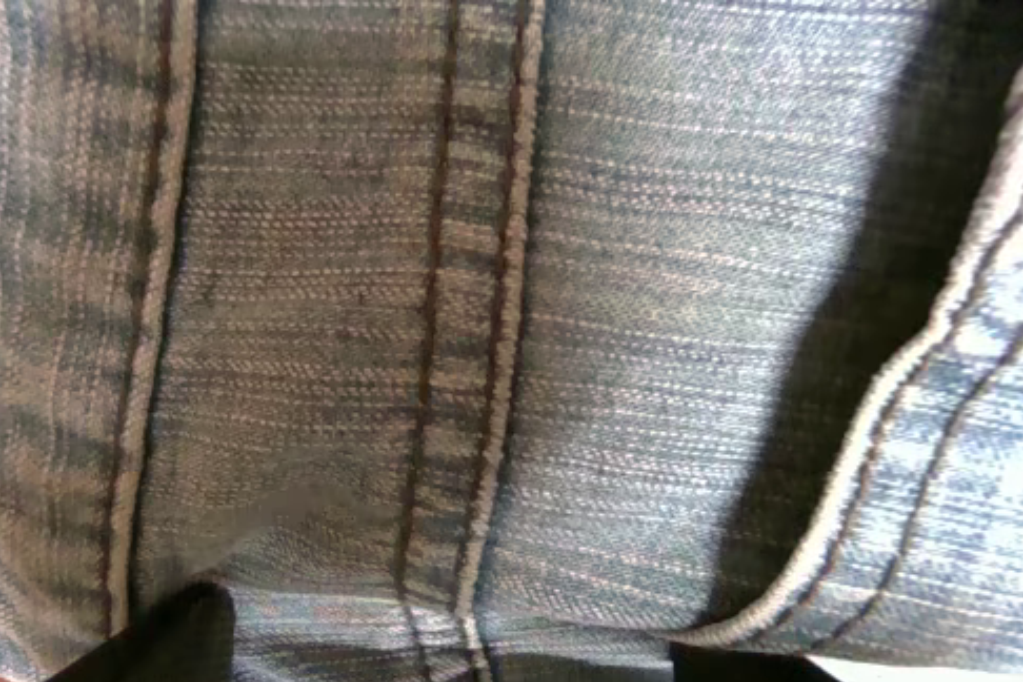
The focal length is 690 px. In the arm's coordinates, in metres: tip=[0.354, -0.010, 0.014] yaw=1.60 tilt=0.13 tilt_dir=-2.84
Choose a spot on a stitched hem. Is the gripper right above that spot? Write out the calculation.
Stitched hem: at (150, 314)
Where the gripper would land: (453, 622)
Gap right in the picture ~ -0.038 m
Gap up in the picture ~ 0.042 m
Picture right, in the arm's axes = (cos(yaw), sin(yaw)) = (cos(1.60), sin(1.60)) = (-0.029, 1.000)
Picture up, in the arm's axes = (-sin(yaw), cos(yaw)) = (-1.000, -0.029)
Move = gap right * picture right + gap up * picture up = -0.038 * (-0.029, 1.000) + 0.042 * (-1.000, -0.029) = (-0.041, -0.039) m
Target = tip + move = (0.354, -0.010) + (-0.041, -0.039) = (0.313, -0.049) m
Distance to move = sqrt((-0.041)**2 + (-0.039)**2) = 0.057 m
Lined up (within 0.02 m)? 0.057 >= 0.02, so no
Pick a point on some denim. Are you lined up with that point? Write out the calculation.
Denim: at (537, 327)
Where the gripper would land: (453, 622)
Gap right in the picture ~ 0.009 m
Gap up in the picture ~ 0.043 m
Picture right, in the arm's axes = (cos(yaw), sin(yaw)) = (cos(1.60), sin(1.60)) = (-0.029, 1.000)
Picture up, in the arm's axes = (-sin(yaw), cos(yaw)) = (-1.000, -0.029)
Move = gap right * picture right + gap up * picture up = 0.009 * (-0.029, 1.000) + 0.043 * (-1.000, -0.029) = (-0.043, 0.008) m
Target = tip + move = (0.354, -0.010) + (-0.043, 0.008) = (0.311, -0.002) m
Distance to move = sqrt((-0.043)**2 + 0.008**2) = 0.044 m
Lined up (within 0.02 m)? 0.044 >= 0.02, so no
